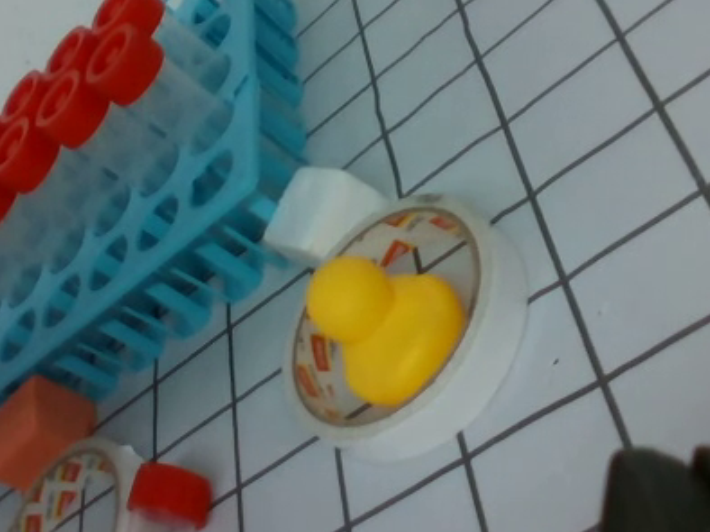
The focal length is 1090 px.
Prompt: Choose which is longer in real life, the cap at (127, 64) or the yellow duck.
Response: the yellow duck

Prompt: Versus the blue rack at (87, 320), is the yellow duck further right or further left in the image?
Response: right

Prompt: The cap at (127, 64) is where the yellow duck has to end up. Which way does it move, left or right?
Response: left

Prompt: As seen in the frame, should the blue rack at (87, 320) be carried up or down to reach the cap at (127, 64)?
Response: up

Prompt: is the yellow duck down or up from the cap at (127, 64) in the photo? one word answer
Response: down

